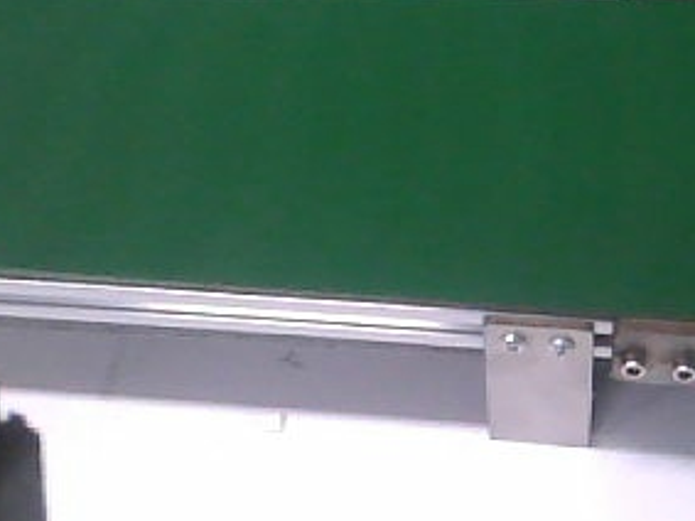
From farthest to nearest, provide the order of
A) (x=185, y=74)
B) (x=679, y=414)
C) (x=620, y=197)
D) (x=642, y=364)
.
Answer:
(x=185, y=74) → (x=679, y=414) → (x=620, y=197) → (x=642, y=364)

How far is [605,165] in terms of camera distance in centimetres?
39.9

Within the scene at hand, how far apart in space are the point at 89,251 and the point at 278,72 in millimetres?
98

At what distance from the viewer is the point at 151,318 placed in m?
0.397

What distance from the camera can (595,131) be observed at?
0.409m

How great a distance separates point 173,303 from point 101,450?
0.246 feet

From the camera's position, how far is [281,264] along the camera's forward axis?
388mm

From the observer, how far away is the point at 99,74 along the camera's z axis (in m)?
0.452

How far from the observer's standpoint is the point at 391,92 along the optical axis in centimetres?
43.1

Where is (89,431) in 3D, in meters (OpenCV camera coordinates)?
(-0.091, 0.059, 0.441)

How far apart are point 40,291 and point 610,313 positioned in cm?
18.0

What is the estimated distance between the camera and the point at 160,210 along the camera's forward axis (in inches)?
16.05

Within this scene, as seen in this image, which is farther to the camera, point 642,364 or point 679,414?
point 679,414

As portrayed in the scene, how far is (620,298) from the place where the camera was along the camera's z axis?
14.40 inches

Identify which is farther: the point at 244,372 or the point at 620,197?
the point at 244,372

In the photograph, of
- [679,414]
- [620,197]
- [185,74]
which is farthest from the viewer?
[185,74]

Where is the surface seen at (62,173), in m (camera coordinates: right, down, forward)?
(-0.099, -0.030, 0.423)

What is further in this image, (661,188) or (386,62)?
(386,62)

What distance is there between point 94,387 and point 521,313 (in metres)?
0.171

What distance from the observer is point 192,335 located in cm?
41.4

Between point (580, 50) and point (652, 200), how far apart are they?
73 millimetres

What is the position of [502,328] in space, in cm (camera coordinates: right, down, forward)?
(4.7, 2.0, 36.9)

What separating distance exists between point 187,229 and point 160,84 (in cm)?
7.2
